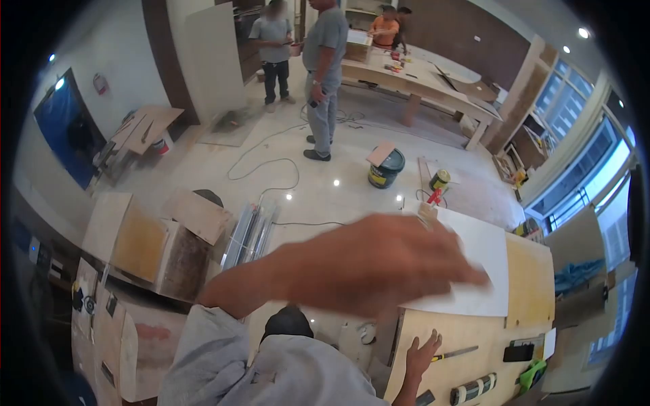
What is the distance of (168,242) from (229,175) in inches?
36.08

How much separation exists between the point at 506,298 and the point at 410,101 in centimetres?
225.8

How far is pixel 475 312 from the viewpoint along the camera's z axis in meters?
0.62

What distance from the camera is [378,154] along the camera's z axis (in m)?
1.66

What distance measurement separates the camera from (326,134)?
175.0cm

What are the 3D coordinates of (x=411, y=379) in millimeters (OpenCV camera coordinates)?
(232, 464, 403)

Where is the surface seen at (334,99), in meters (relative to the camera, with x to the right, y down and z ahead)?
(0.048, -0.950, 1.541)

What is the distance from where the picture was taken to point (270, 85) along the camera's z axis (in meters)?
2.06

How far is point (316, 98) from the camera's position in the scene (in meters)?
1.32

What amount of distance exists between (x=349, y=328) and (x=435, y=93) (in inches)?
95.55

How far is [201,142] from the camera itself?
197.3 cm

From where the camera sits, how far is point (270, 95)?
7.399 feet

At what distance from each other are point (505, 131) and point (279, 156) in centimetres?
291.8

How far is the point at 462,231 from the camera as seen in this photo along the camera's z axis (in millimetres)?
723

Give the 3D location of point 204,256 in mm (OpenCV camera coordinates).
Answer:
(-982, 341, 1414)

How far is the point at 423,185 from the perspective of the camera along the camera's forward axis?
6.355ft

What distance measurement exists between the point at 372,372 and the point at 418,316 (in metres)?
0.90
